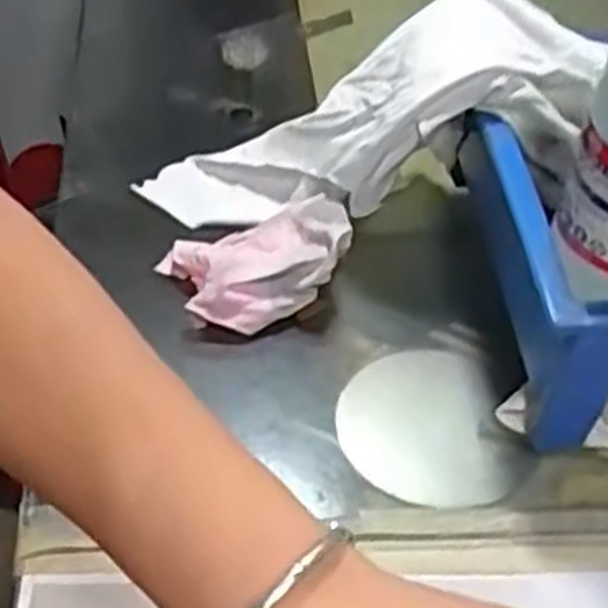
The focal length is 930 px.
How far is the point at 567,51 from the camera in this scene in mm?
478

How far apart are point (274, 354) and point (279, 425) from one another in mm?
42

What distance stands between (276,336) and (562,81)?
0.175 metres

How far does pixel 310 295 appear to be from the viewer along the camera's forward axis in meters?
0.481

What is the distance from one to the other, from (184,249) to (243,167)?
0.255ft

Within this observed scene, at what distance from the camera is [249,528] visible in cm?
25.9

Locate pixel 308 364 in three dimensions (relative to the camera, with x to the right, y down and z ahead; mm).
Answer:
(2, 30, 462)

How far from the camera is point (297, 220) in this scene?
19.27 inches

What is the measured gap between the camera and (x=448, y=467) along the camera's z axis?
439 millimetres

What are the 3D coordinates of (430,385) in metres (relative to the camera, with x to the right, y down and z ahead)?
(0.061, 0.041, 0.471)

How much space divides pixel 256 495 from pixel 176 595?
0.037 m

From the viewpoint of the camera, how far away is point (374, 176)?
1.586 ft

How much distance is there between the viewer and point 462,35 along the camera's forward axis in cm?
47.5

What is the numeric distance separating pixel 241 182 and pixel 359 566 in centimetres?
33.0

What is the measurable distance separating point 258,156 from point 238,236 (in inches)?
2.91

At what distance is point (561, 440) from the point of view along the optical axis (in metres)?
0.427

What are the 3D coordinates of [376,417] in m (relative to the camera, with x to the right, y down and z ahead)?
(0.034, 0.055, 0.453)

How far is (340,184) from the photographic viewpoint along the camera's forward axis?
49.8 centimetres
